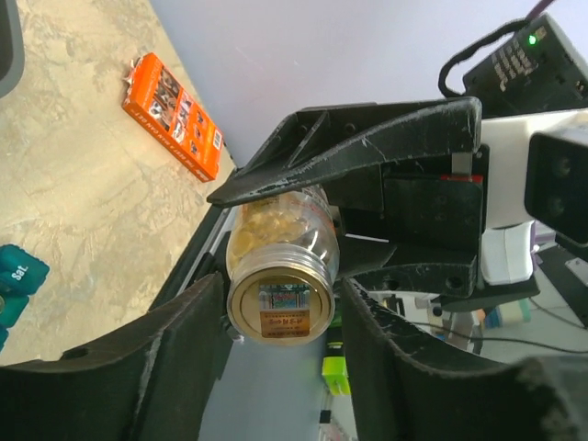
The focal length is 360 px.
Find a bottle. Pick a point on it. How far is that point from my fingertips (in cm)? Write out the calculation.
Where the fingertips would meet: pixel (280, 282), depth ≈ 14.8 cm
Bottle: pixel (282, 248), depth ≈ 13.2 cm
Forward = object depth − fingertip depth = 13.2 − 14.8 = -1.6 cm
Right of the fingertips ≈ 0.2 cm
Down from the fingertips ≈ -1.5 cm
Total distance = √(forward² + right² + down²) = √((-1.6)² + 0.2² + (-1.5)²) = 2.2 cm
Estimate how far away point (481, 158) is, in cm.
17.5
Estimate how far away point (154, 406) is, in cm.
6.5
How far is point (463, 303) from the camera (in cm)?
48.9
